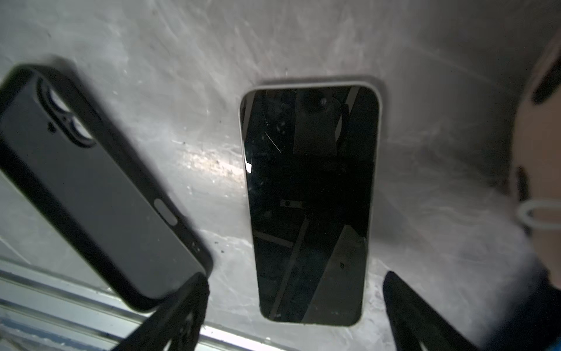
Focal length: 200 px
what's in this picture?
A phone with a dark screen lies on a grey surface between two dark gripper tips, with a black phone case on the left and a pinkish rounded object at the right edge.
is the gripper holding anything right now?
no, nothing
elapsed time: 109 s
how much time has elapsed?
109 seconds have elapsed.
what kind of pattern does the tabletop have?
grey with pale, marble-like streaks
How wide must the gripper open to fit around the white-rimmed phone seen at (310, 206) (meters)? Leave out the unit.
0.072
